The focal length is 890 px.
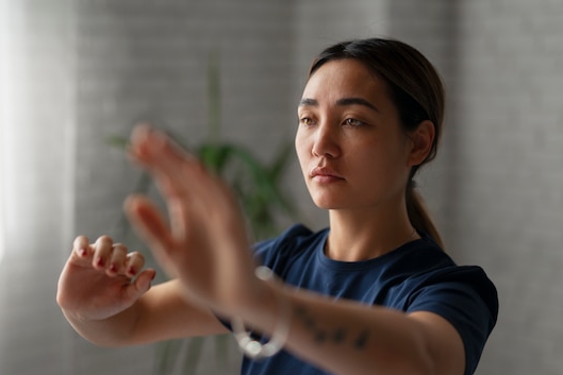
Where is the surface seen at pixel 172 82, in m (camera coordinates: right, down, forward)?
(-0.45, -0.44, 3.73)

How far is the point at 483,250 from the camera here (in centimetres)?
412

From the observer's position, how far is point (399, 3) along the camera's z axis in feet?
13.1

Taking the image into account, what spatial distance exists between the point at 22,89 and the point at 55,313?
0.84m

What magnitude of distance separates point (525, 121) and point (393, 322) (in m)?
2.89

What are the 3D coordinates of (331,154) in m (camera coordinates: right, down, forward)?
(0.10, -0.06, 1.71)

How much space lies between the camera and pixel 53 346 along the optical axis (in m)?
3.33

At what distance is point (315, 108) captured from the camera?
178cm

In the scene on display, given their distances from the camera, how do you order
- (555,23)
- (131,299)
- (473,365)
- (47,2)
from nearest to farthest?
(473,365) → (131,299) → (47,2) → (555,23)

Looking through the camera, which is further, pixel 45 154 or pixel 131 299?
pixel 45 154

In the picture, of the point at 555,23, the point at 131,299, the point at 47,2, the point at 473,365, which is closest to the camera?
the point at 473,365

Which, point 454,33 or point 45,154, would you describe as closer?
point 45,154

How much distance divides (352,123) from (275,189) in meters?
1.19

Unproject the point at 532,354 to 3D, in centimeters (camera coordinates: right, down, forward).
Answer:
(113, 75, 399)

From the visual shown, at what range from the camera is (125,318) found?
1.84 metres

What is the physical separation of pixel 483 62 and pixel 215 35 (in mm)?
1218

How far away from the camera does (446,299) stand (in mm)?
1502

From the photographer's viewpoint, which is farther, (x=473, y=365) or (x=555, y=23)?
(x=555, y=23)

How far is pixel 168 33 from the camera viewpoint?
370cm

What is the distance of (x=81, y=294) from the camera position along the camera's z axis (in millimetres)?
1724

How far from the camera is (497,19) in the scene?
3971mm

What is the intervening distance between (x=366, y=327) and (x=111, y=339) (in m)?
0.81

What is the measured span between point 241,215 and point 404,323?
1.09 ft
